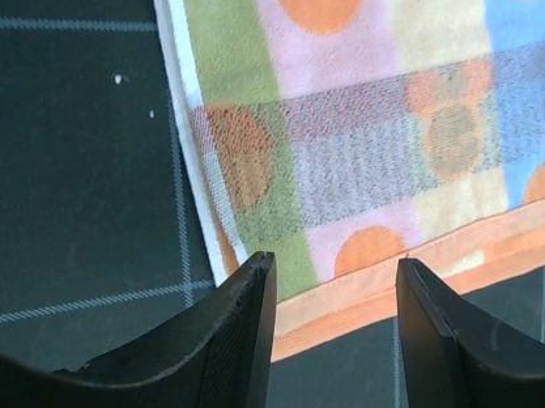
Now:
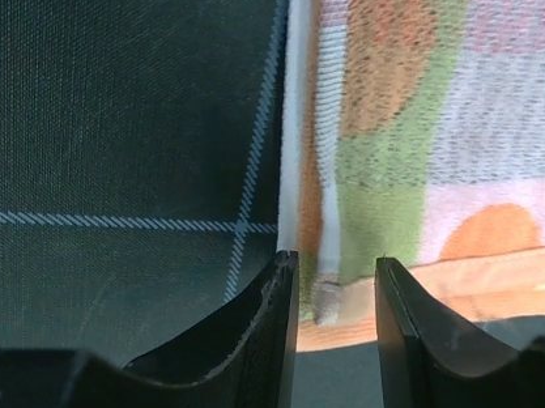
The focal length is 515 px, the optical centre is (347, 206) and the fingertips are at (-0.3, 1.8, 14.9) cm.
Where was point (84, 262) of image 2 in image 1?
[90, 331]
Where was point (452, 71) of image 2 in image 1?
[291, 156]
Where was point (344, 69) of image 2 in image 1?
[222, 174]
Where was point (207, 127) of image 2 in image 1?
[149, 227]
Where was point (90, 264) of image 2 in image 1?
[94, 332]
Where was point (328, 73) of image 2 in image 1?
[214, 179]
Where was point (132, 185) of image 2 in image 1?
[111, 274]
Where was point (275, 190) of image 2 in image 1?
[204, 255]
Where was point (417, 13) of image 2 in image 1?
[255, 131]
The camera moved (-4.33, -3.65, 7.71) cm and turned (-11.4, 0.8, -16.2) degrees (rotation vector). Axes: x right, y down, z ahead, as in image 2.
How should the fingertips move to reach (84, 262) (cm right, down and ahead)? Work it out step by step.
Match in image 1: (90, 331)
Lens distortion: small
Corrected for the turn = (90, 331) rotated by (11.4, -0.8, 16.2) degrees = (74, 152)
Disparity in y = 152 - 262 = -110 px
Pixels from centre = 152 - 206 = -54 px
Depth = (focal length · move down - pixels from centre · move ahead) / disparity = (515 · (-3.65) - (-54) · 7.71) / (-110) = (-1879.75 - (-416.34)) / (-110) = -1463.41 / (-110) = 13.3 cm
Right of the camera = (x - centre x) · depth / focal length = (84 - 347) · 13.3 / 515 = -6.8 cm
Down from the camera = (y - centre y) · depth / focal length = (262 - 206) · 13.3 / 515 = 1.4 cm
From the fingertips = (right, down, depth) - fingertips = (-6.8, 1.4, 13.3) - (-0.3, 1.8, 14.9) = (-6.5, -0.4, -1.6) cm
Between the fingers? no
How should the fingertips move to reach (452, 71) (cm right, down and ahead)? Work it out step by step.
Match in image 1: (291, 156)
Lens distortion: small
Corrected for the turn = (291, 156) rotated by (11.4, -0.8, 16.2) degrees = (313, 35)
Disparity in x = 313 - 452 = -139 px
Pixels from centre = 313 - 347 = -34 px
Depth = (focal length · move right - pixels from centre · move ahead) / disparity = (515 · (-4.33) - (-34) · 7.71) / (-139) = (-2229.95 - (-262.14)) / (-139) = -1967.81 / (-139) = 14.2 cm
Right of the camera = (x - centre x) · depth / focal length = (452 - 347) · 14.2 / 515 = 2.9 cm
Down from the camera = (y - centre y) · depth / focal length = (71 - 206) · 14.2 / 515 = -3.7 cm
From the fingertips = (right, down, depth) - fingertips = (2.9, -3.7, 14.2) - (-0.3, 1.8, 14.9) = (3.2, -5.5, -0.7) cm
Between the fingers? no
